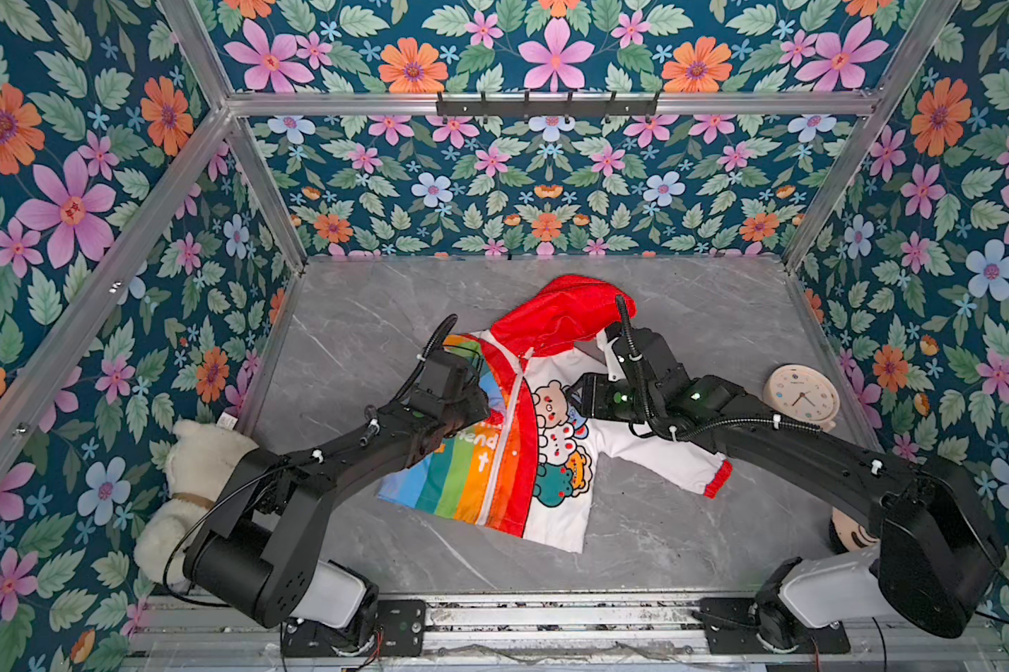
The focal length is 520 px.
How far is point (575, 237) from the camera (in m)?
1.225
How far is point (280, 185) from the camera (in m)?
1.111
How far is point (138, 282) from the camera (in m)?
0.772
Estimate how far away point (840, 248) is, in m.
1.096
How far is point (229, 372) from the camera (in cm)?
100.4
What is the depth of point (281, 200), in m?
1.134
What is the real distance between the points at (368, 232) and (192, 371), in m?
0.472
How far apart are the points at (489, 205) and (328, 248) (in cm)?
41.5
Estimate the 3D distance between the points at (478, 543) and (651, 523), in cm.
28.6
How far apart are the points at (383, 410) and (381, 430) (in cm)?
5.6
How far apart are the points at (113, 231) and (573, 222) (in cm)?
83.9
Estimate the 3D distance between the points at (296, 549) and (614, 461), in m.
0.601
